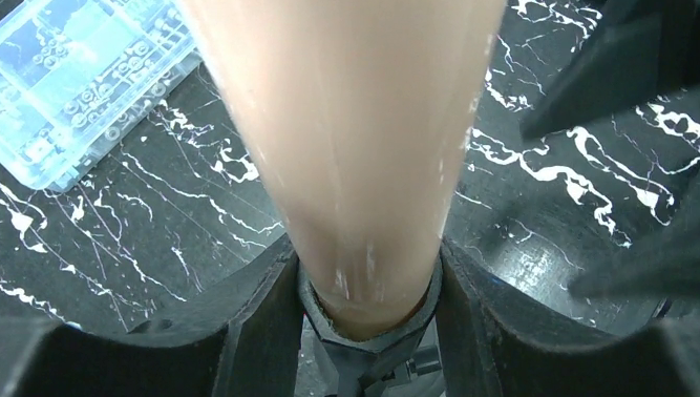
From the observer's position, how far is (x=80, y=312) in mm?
382

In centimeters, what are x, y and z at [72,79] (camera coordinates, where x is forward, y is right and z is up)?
(41.1, -24.5, 10.6)

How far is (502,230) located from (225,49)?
0.354 meters

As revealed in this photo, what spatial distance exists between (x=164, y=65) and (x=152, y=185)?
4.06 inches

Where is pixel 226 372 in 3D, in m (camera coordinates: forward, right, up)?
(0.068, -0.018, -0.025)

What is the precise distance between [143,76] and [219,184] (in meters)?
0.113

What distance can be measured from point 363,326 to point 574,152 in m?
0.339

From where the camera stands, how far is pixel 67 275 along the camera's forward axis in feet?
1.278

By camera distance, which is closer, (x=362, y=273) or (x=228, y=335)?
(x=228, y=335)

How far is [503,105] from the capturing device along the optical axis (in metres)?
0.398

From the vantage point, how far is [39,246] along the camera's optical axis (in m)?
0.396

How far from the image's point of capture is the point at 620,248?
1.201 ft

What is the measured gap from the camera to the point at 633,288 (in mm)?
158

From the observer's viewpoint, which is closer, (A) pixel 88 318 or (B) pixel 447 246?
(B) pixel 447 246

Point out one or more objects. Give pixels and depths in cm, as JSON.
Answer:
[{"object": "peach microphone", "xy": [350, 121], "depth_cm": 5.8}, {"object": "clip", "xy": [365, 332], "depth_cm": 12.0}]

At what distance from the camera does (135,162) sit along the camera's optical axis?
1.336ft

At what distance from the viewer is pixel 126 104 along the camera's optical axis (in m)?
0.390

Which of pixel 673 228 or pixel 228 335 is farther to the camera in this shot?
pixel 673 228
